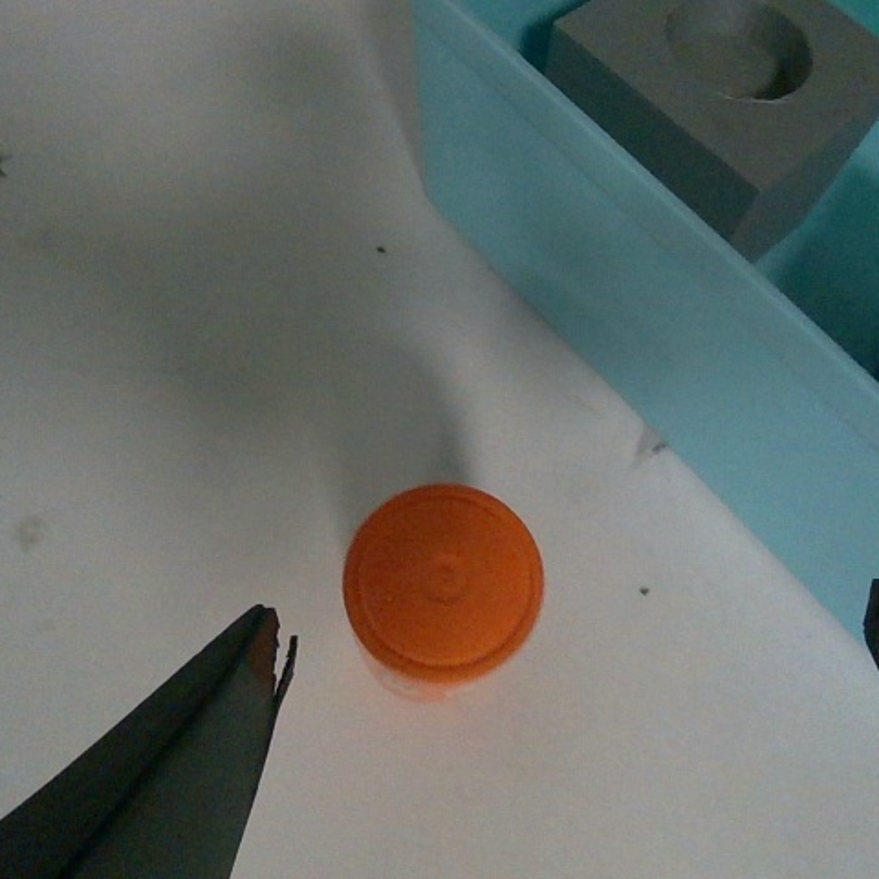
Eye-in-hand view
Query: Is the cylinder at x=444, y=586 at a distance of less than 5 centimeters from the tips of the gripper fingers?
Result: no
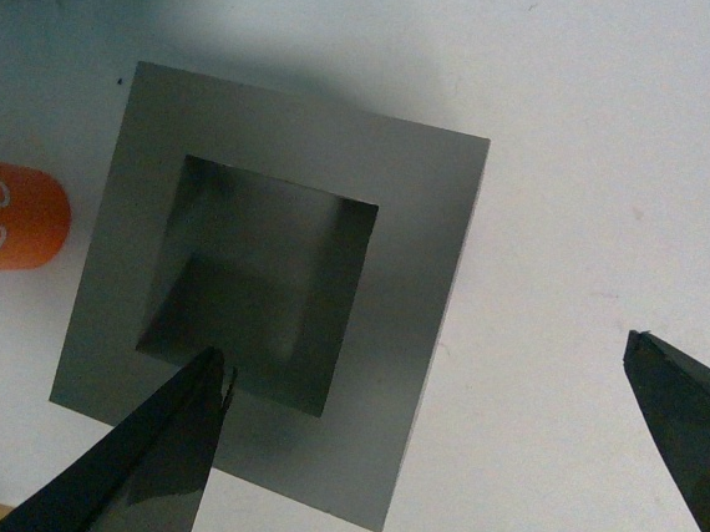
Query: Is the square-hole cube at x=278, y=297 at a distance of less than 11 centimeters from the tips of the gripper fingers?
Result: yes
